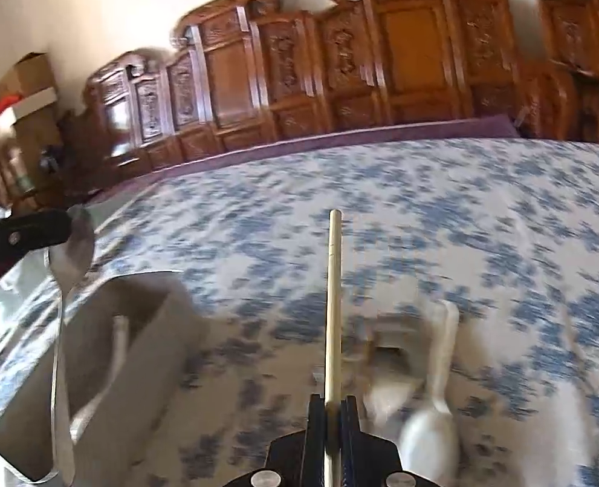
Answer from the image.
**Question:** From where the camera stands, is the steel tray at <141, 296> or the point at <564, 79> closer?
**Answer:** steel tray at <141, 296>

**Question:** Looking at this photo, is the point at <325, 87> or the metal spoon at <71, 271> farther from where the picture was taken?
**Answer:** point at <325, 87>

**Question:** i need the depth for the point at <172, 119>
Give it in centimeters. Digits only.
**Answer:** 157.0

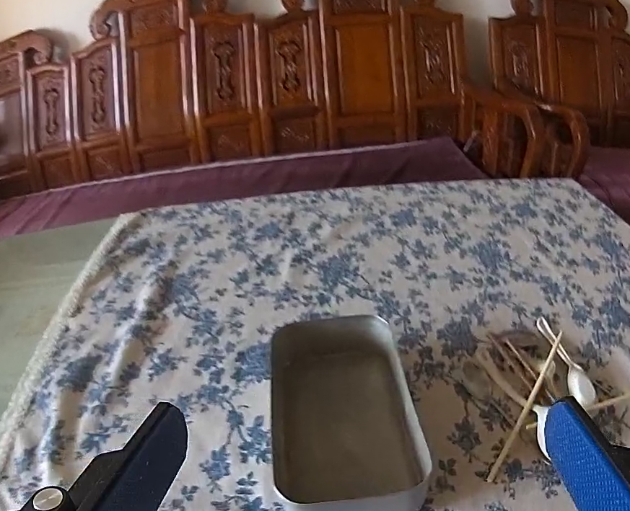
**Question:** From where the camera stands, is the blue-flowered tablecloth at <367, 265> or the carved wooden sofa at <295, 92> closer?
**Answer:** blue-flowered tablecloth

**Question:** Looking at this photo, is the point at <360, 404> or the point at <236, 309> farther from where the picture was taken?
**Answer:** point at <236, 309>

**Question:** i need the depth for the grey metal tray at <349, 416>
Give it in centimeters. Digits only.
**Answer:** 40.9

